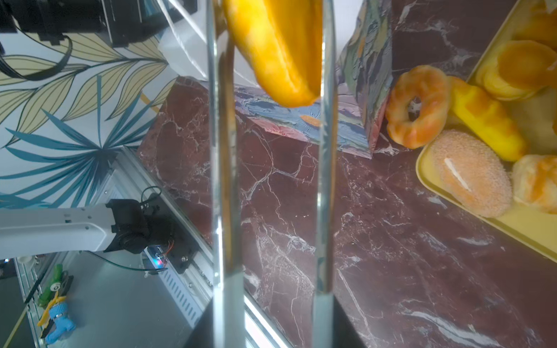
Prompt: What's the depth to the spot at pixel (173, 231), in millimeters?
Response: 549 millimeters.

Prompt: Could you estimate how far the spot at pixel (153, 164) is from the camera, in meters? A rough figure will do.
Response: 0.63 meters.

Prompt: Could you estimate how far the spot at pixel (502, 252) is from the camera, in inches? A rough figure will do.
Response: 13 inches.

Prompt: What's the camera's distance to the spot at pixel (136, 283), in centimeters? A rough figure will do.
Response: 58 centimeters.

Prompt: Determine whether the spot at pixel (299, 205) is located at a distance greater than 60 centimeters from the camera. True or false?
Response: False.

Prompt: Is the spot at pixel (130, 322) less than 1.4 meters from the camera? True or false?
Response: True.

